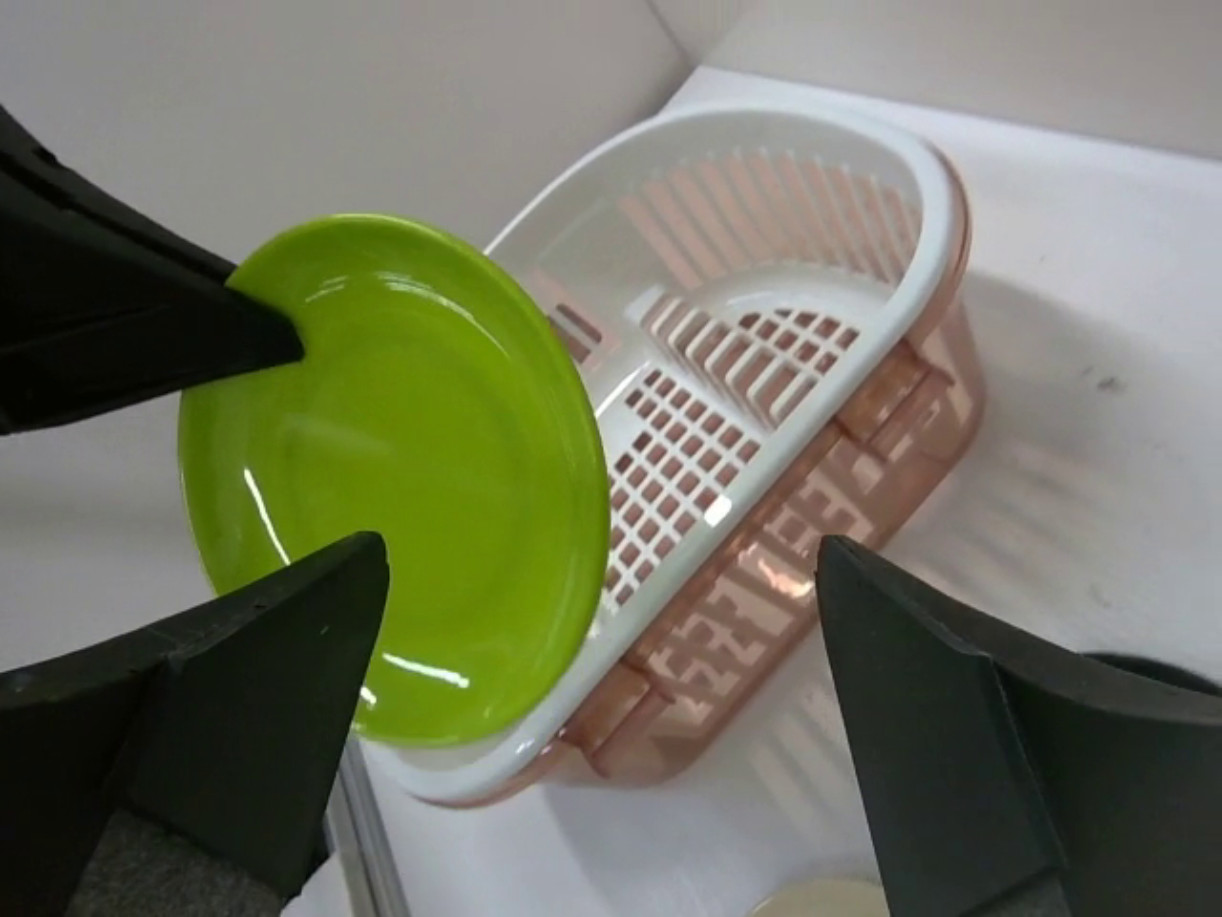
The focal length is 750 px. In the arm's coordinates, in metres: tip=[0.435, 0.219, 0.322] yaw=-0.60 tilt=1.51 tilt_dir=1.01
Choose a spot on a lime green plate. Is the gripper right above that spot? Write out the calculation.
Lime green plate: pixel (430, 425)
Going straight down, the gripper lands at: (978, 802)
Gap right in the image ≈ -0.062 m
Gap up in the image ≈ 0.058 m
Image right, in the arm's axes = (cos(yaw), sin(yaw)) = (cos(-0.60), sin(-0.60)) = (0.825, -0.565)
Image up, in the arm's axes = (-sin(yaw), cos(yaw)) = (0.565, 0.825)
Move = gap right * image right + gap up * image up = -0.062 * (0.825, -0.565) + 0.058 * (0.565, 0.825) = (-0.018, 0.083) m
Target = tip + move = (0.435, 0.219) + (-0.018, 0.083) = (0.417, 0.302) m
Length of the move = sqrt((-0.018)^2 + 0.083^2) = 0.085 m
Lined up (within 0.02 m)? 0.085 >= 0.02, so no
